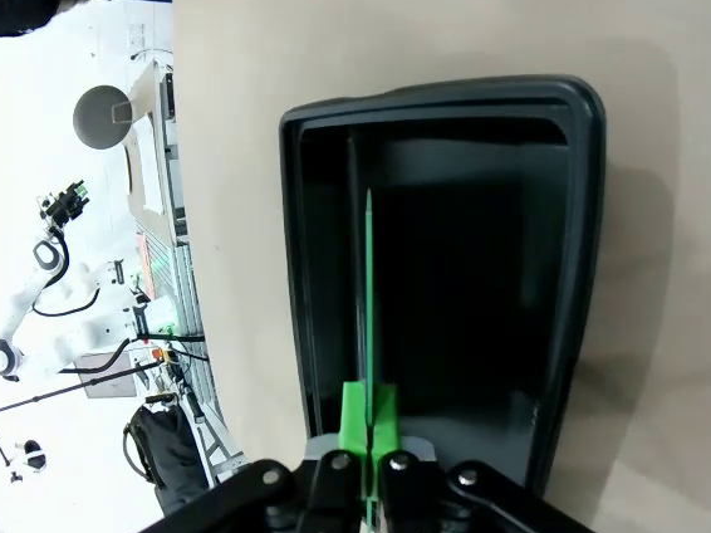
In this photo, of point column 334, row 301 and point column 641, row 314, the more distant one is point column 334, row 301.
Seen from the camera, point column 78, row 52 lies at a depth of 2.27m.
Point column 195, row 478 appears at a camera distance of 1.52m.
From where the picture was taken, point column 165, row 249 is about 1.46m away.
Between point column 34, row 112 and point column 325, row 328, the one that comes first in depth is point column 325, row 328.
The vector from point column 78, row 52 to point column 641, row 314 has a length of 3.17m.
